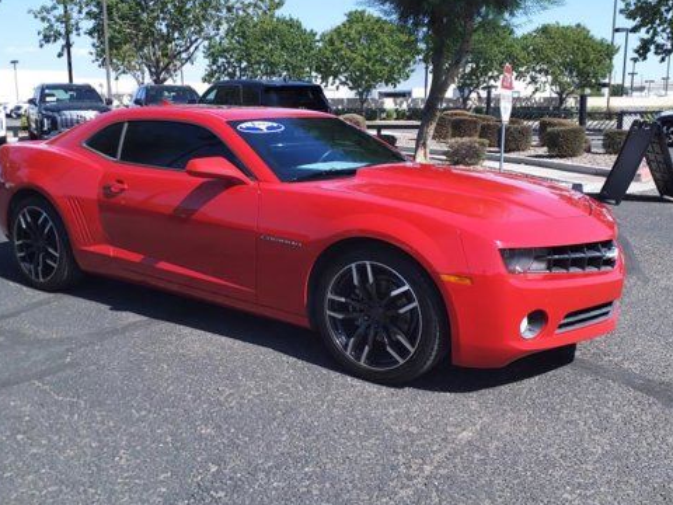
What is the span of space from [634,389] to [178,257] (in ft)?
8.93

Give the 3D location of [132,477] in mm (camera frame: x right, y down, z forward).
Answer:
(-820, 904, 3074)

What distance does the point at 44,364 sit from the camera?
14.1 ft

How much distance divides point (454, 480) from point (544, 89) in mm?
76023

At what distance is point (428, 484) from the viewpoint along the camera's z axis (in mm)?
3076

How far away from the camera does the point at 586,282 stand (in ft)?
13.1

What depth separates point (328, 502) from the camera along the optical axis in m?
2.92

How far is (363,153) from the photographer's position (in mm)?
5251

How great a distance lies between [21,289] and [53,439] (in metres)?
2.83

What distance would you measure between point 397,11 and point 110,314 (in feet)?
45.5

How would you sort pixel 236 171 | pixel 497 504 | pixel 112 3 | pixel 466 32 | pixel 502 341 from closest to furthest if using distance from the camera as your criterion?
pixel 497 504
pixel 502 341
pixel 236 171
pixel 466 32
pixel 112 3

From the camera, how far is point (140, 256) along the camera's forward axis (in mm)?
5037

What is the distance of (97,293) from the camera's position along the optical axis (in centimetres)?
575

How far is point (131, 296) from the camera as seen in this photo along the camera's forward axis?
18.7 ft

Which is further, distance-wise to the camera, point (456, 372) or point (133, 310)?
point (133, 310)

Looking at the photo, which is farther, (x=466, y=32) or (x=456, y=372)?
(x=466, y=32)

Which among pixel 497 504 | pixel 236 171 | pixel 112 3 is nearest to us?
pixel 497 504

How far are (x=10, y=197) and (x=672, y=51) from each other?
161 ft

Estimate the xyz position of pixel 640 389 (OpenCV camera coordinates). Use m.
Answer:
(1.58, 0.71, 4.10)

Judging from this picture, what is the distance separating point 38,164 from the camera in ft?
18.7

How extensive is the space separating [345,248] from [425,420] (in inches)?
39.1

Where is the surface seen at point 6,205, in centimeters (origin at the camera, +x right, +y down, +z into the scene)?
(-261, -37, 597)

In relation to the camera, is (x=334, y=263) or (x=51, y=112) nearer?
(x=334, y=263)
